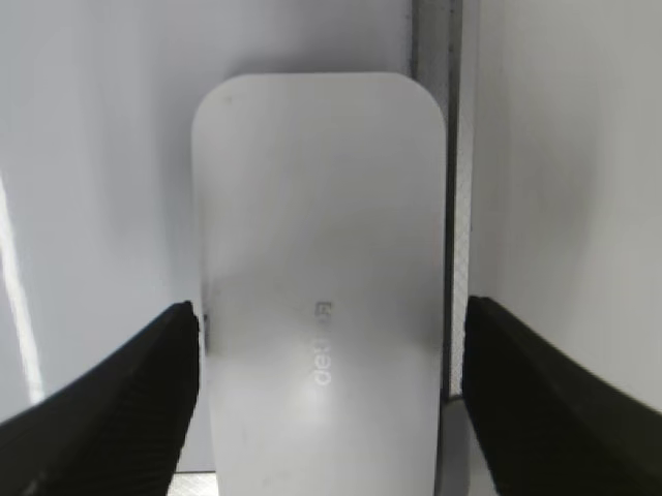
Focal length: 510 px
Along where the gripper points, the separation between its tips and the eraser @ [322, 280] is 16 mm.
